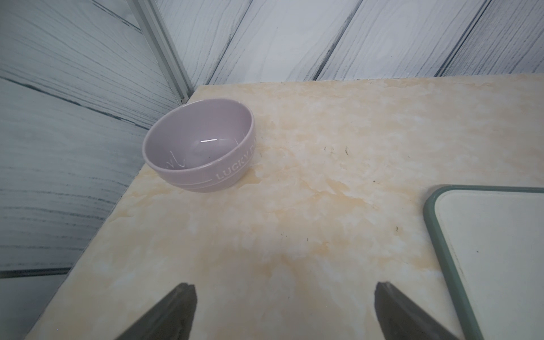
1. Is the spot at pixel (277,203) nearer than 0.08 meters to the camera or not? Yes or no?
No.
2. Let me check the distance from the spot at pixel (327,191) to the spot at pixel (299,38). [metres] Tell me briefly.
About 0.279 meters, straight-line.
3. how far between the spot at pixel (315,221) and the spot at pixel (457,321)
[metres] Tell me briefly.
approx 0.119 meters
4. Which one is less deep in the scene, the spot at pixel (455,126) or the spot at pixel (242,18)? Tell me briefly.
The spot at pixel (455,126).
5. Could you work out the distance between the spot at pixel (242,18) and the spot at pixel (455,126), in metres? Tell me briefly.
Roughly 0.367 meters.
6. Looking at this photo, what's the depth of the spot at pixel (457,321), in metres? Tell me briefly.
Roughly 0.136 meters from the viewpoint.
